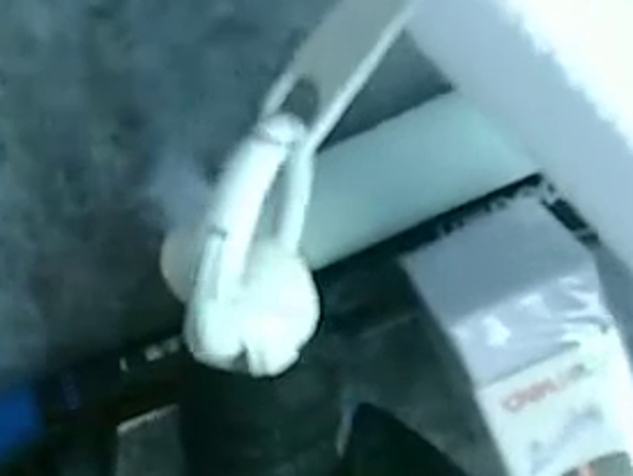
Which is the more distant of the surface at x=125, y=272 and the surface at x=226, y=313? the surface at x=125, y=272
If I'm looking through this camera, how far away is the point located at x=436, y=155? 4.5 inches
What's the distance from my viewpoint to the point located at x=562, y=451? 4.4 inches
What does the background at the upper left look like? It is a dark, mottled grey-blue surface.
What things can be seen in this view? A white jointed object, a pale panel, a plastic-wrapped package, and dark objects
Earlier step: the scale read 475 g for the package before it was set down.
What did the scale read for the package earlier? 475 g
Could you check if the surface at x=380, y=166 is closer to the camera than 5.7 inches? yes
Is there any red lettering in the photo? Yes, there is some blurry red lettering.
